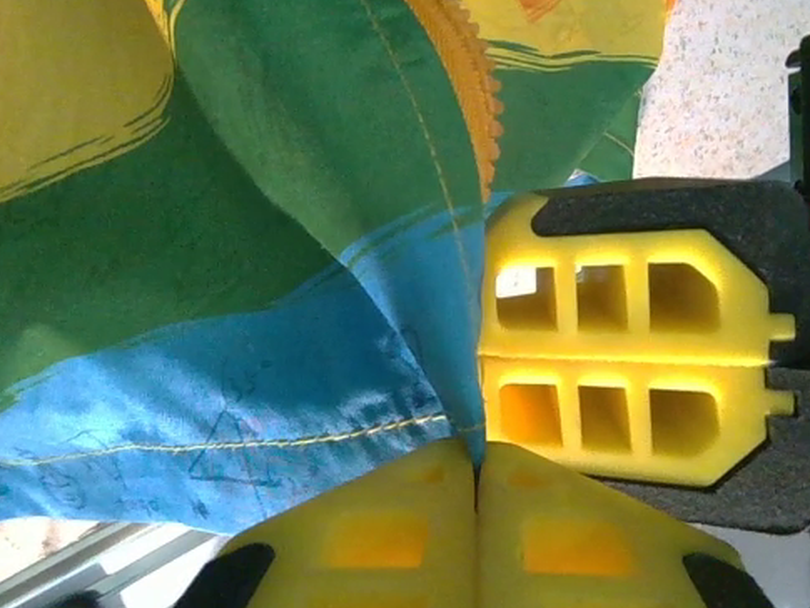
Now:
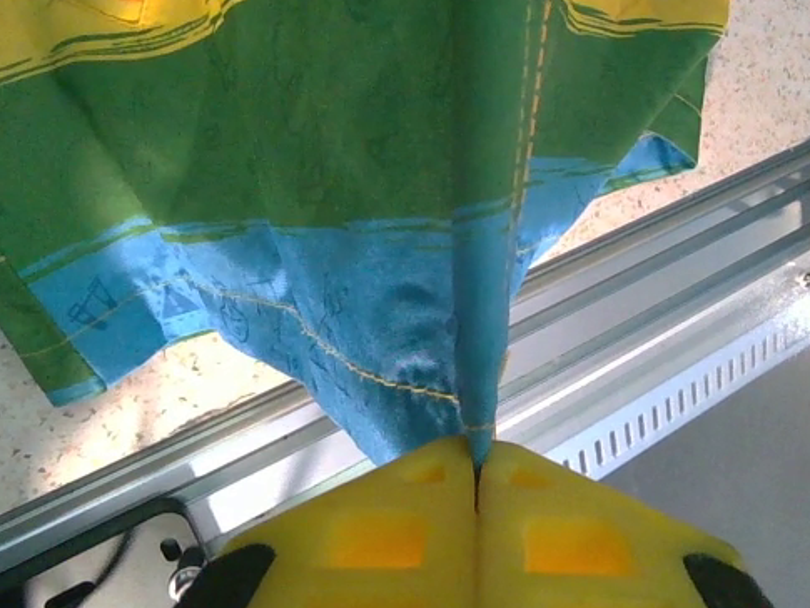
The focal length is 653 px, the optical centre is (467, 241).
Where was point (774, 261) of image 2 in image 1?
hidden
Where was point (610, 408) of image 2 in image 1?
hidden
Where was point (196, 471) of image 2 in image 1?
[107, 569]
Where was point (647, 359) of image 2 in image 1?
hidden
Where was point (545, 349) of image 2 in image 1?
hidden
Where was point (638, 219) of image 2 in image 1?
hidden
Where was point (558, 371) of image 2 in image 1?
hidden
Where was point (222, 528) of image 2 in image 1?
out of view
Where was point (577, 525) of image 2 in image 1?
on the gripper
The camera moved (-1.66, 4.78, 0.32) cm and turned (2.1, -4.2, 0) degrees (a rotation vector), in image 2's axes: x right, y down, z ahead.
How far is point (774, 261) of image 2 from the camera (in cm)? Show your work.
In image 1: hidden, so can't triangulate
Depth by eye ~ 40.9 cm
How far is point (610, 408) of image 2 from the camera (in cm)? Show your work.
In image 1: hidden, so can't triangulate
Depth by eye ~ 36.4 cm
